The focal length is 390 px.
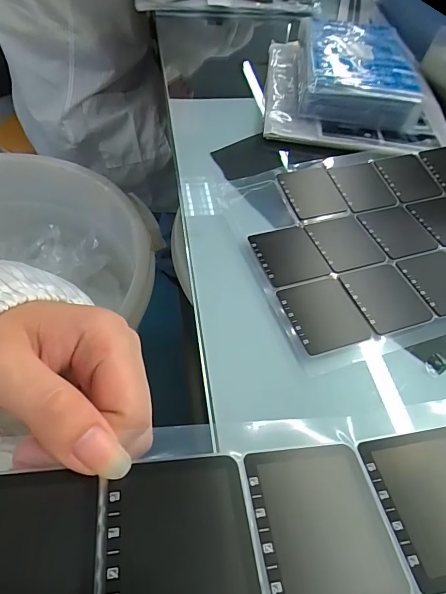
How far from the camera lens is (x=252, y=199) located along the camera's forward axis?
35.9cm

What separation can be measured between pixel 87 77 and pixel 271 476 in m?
0.87

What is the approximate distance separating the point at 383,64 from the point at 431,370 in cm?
33.7

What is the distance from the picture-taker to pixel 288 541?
0.459 feet

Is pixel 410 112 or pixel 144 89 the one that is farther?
pixel 144 89

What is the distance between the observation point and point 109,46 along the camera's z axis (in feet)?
2.54

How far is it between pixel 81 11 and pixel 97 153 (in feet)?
0.82

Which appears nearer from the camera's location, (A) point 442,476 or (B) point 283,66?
(A) point 442,476

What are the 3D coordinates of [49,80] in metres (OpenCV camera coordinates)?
(-0.336, -0.420, 0.751)

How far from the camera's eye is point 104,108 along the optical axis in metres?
0.79

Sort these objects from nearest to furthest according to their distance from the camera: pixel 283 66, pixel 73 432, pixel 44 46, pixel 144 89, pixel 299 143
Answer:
pixel 73 432
pixel 299 143
pixel 283 66
pixel 44 46
pixel 144 89

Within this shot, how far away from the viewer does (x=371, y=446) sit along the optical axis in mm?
172

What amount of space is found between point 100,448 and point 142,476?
0.069 ft

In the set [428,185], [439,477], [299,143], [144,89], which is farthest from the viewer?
[144,89]

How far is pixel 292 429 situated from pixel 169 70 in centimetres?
70.3

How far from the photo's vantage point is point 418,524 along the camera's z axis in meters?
0.15

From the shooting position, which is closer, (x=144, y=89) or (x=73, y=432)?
(x=73, y=432)

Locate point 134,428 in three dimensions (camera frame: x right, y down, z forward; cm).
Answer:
(-3.5, 5.2, 15.3)

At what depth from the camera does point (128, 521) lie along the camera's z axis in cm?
13.5

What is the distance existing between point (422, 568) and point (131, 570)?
10.3 cm

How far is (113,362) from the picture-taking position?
6.09 inches

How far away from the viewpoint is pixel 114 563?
12.6 centimetres

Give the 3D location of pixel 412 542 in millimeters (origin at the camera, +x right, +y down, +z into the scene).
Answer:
(71, 92, 145)
